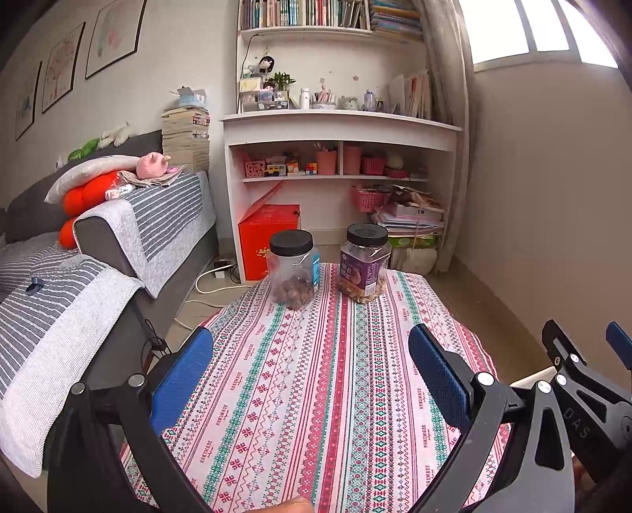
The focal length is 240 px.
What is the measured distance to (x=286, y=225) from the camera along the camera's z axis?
41.56 inches

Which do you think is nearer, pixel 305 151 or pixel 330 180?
pixel 305 151

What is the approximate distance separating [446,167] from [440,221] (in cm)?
26.5

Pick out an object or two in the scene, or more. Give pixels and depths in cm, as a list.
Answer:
- striped patterned tablecloth (316, 395): 35.3 cm

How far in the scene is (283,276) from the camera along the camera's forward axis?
522 mm

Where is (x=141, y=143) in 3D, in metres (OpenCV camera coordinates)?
(-0.864, -0.602, 0.909)

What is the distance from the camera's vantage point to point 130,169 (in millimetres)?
765

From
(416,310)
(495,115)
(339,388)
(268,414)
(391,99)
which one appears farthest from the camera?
(391,99)

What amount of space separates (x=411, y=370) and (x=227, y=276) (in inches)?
39.44

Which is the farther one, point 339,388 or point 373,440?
point 339,388

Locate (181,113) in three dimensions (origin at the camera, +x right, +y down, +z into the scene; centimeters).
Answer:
(-59.9, -68.3, 85.2)

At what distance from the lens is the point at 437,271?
1121 millimetres

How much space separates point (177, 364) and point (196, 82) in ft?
4.666

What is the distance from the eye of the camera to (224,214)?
4.262 feet

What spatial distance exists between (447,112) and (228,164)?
3.285 ft

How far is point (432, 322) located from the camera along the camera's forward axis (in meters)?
0.481

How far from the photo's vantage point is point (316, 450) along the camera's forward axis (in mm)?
265

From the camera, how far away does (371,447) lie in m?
0.263
